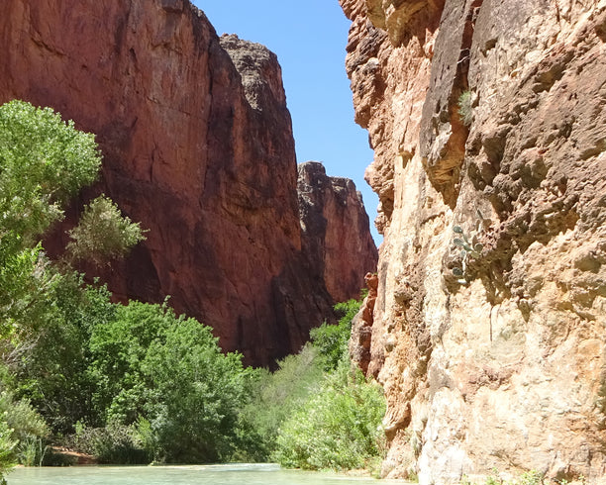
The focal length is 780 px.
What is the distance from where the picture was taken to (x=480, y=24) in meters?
12.8

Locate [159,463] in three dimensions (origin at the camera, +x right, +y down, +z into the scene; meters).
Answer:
(-4.74, 7.34, 25.36)

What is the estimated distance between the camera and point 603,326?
9.30 meters

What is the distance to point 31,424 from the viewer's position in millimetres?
20993

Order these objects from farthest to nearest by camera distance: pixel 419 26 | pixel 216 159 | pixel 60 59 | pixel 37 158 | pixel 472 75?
pixel 216 159 → pixel 60 59 → pixel 37 158 → pixel 419 26 → pixel 472 75

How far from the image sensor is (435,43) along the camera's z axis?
15108 mm

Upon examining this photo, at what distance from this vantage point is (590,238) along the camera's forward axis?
949 cm

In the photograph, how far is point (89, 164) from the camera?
28334 millimetres

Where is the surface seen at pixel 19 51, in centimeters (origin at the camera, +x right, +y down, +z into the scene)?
(-1453, -975, 3956)

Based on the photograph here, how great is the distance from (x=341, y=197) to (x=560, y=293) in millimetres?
58751

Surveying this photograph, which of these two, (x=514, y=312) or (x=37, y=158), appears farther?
(x=37, y=158)

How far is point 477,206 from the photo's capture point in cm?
1216

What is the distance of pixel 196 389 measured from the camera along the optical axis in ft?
87.1

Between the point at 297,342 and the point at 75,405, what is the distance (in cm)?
2610

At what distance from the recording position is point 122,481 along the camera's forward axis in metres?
14.5

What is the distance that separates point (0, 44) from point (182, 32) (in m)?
12.8

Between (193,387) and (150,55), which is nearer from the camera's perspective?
(193,387)

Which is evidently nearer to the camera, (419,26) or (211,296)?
(419,26)

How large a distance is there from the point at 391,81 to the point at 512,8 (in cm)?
759

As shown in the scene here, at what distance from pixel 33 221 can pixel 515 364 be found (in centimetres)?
658

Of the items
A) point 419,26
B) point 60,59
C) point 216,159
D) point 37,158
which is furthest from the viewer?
point 216,159

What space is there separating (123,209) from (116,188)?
1.21m

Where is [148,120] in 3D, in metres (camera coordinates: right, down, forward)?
(-9.22, -7.24, 46.24)
